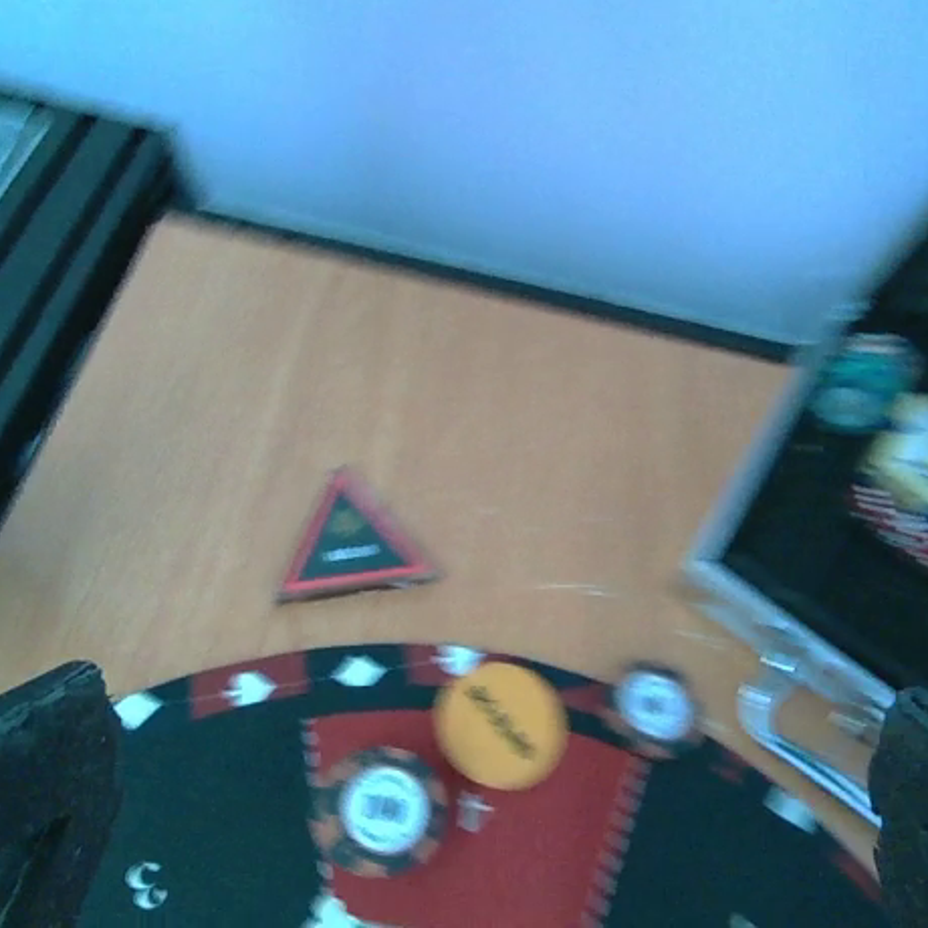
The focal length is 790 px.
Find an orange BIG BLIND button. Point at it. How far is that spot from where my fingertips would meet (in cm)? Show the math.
Where the fingertips would meet: at (503, 709), depth ≈ 9.6 cm
Orange BIG BLIND button: at (499, 717), depth ≈ 31.5 cm
Forward = object depth − fingertip depth = 31.5 − 9.6 = 21.9 cm
Right of the fingertips ≈ 0.2 cm
Down from the fingertips ≈ 7.8 cm
Total distance = √(forward² + right² + down²) = √(21.9² + 0.2² + 7.8²) = 23.2 cm
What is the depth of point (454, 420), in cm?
39.4
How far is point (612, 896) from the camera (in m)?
0.293
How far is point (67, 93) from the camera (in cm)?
44.8
